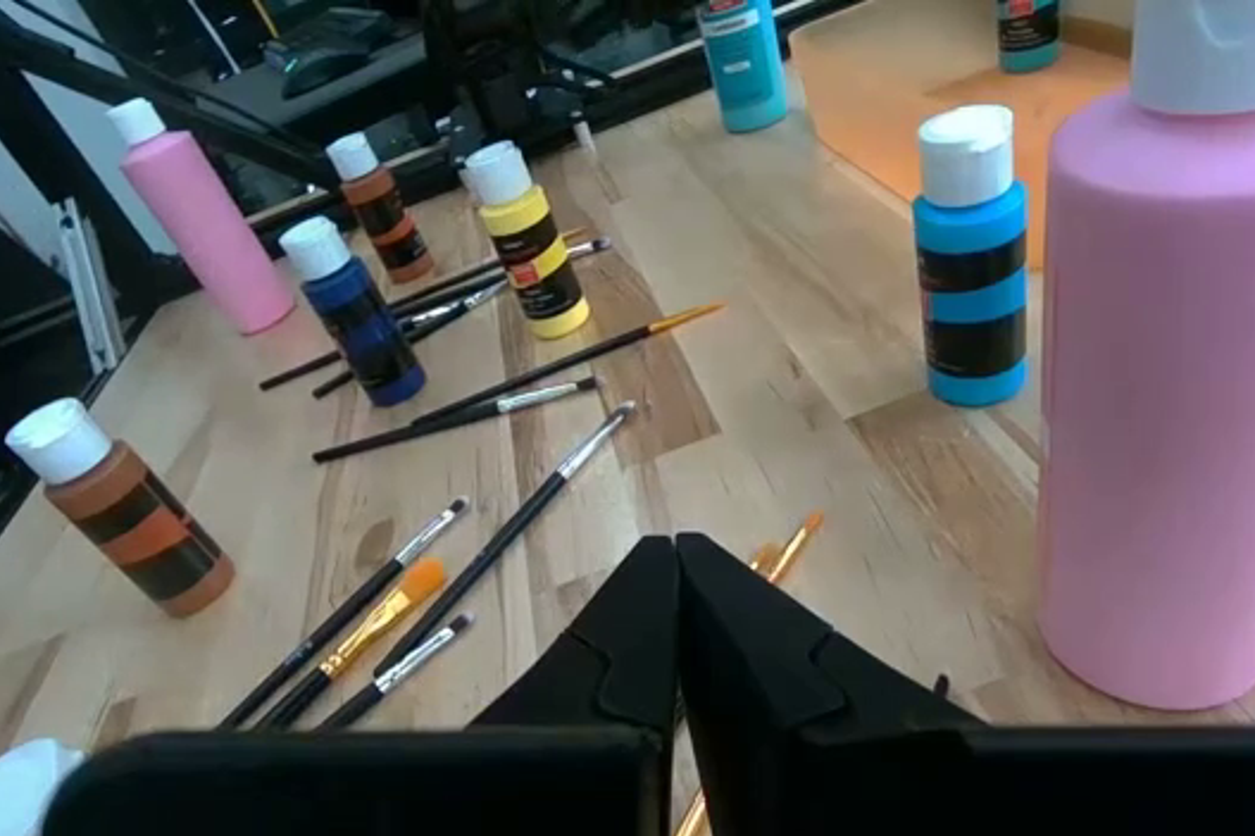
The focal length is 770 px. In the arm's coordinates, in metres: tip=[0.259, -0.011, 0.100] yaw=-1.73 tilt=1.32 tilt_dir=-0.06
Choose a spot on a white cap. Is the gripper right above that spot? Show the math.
White cap: at (58, 439)
Going straight down, the gripper lands: below the picture
Gap right in the picture: about -0.233 m
Gap up in the picture: about 0.146 m
Picture right, in the arm's axes = (cos(yaw), sin(yaw)) = (cos(-1.73), sin(-1.73)) = (-0.159, -0.987)
Picture up, in the arm's axes = (-sin(yaw), cos(yaw)) = (0.987, -0.159)
Move = gap right * picture right + gap up * picture up = -0.233 * (-0.159, -0.987) + 0.146 * (0.987, -0.159) = (0.181, 0.207) m
New position = tip + move = (0.259, -0.011) + (0.181, 0.207) = (0.440, 0.196) m
Distance to move = sqrt(0.181^2 + 0.207^2) = 0.275 m
Lined up (within 0.02 m)? 0.275 >= 0.02, so no
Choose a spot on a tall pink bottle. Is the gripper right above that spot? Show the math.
Tall pink bottle: at (1201, 253)
Going straight down, the gripper lands: below the picture
Gap right in the picture: about 0.086 m
Gap up in the picture: about 0.034 m
Picture right, in the arm's axes = (cos(yaw), sin(yaw)) = (cos(-1.73), sin(-1.73)) = (-0.159, -0.987)
Picture up, in the arm's axes = (-sin(yaw), cos(yaw)) = (0.987, -0.159)
Move = gap right * picture right + gap up * picture up = 0.086 * (-0.159, -0.987) + 0.034 * (0.987, -0.159) = (0.020, -0.090) m
New position = tip + move = (0.259, -0.011) + (0.020, -0.090) = (0.279, -0.101) m
Distance to move = sqrt(0.020^2 + (-0.090)^2) = 0.092 m
Lined up (within 0.02 m)? 0.092 >= 0.02, so no
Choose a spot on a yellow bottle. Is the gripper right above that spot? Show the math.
Yellow bottle: at (513, 201)
Going straight down, the gripper lands: below the picture
Gap right in the picture: about -0.072 m
Gap up in the picture: about 0.281 m
Picture right, in the arm's axes = (cos(yaw), sin(yaw)) = (cos(-1.73), sin(-1.73)) = (-0.159, -0.987)
Picture up, in the arm's axes = (-sin(yaw), cos(yaw)) = (0.987, -0.159)
Move = gap right * picture right + gap up * picture up = -0.072 * (-0.159, -0.987) + 0.281 * (0.987, -0.159) = (0.289, 0.026) m
New position = tip + move = (0.259, -0.011) + (0.289, 0.026) = (0.548, 0.015) m
Distance to move = sqrt(0.289^2 + 0.026^2) = 0.290 m
Lined up (within 0.02 m)? 0.290 >= 0.02, so no
